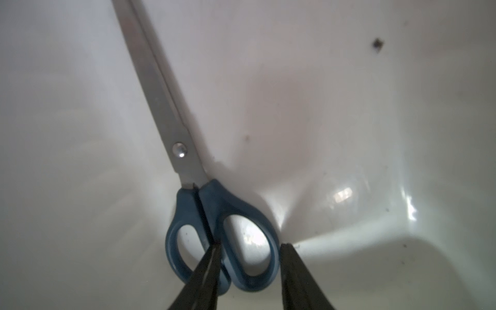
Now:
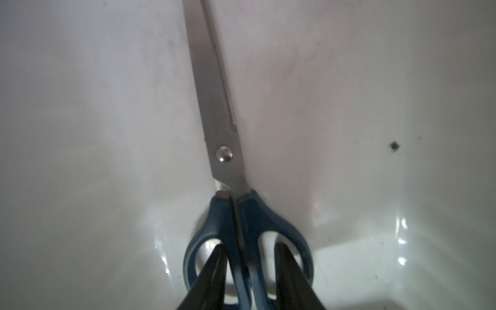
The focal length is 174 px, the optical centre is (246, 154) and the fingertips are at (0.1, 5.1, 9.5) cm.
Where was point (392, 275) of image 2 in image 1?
[404, 206]
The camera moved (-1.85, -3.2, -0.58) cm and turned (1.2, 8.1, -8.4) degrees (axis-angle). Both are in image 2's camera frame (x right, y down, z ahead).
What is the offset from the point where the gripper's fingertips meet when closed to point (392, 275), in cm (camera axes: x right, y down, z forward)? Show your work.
In image 1: (404, 206)
Lens distortion: small, but non-square pixels can throw off triangulation
Depth: about 9.9 cm
Right of the camera: about 8.3 cm
Down from the camera: about 6.5 cm
Offset = (right, down, depth) - fingertips = (8.3, 6.5, 9.9) - (0.1, 5.1, 9.5) = (8.2, 1.4, 0.4) cm
Would the fingertips close on that exact spot? no
